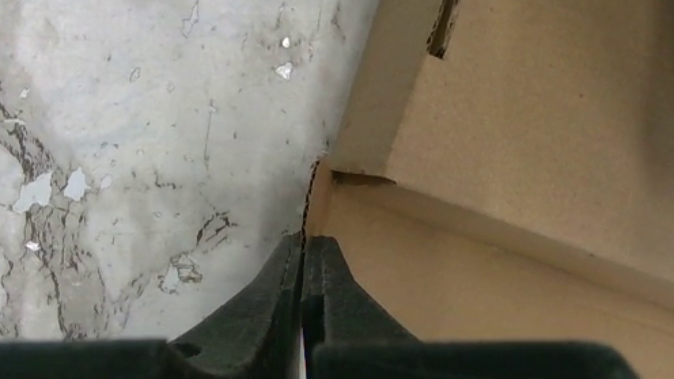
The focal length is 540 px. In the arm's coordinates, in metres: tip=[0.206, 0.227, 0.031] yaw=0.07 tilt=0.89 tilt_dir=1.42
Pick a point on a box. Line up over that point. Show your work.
Box: pixel (544, 114)
Spot straight below the gripper: (292, 236)
Gap right in the image ≈ 0.049 m
Gap up in the image ≈ 0.034 m
Image right, in the arm's axes = (cos(yaw), sin(yaw)) = (cos(0.07), sin(0.07)) = (0.998, 0.070)
Image up, in the arm's axes = (-sin(yaw), cos(yaw)) = (-0.070, 0.998)
Move = gap right × image right + gap up × image up = 0.049 × (0.998, 0.070) + 0.034 × (-0.070, 0.998) = (0.047, 0.037) m
Target = tip + move = (0.206, 0.227) + (0.047, 0.037) = (0.253, 0.264) m
Length of the move = √(0.047² + 0.037²) = 0.060 m
Already lined up (within 0.02 m)? 0.060 ≥ 0.02, so no
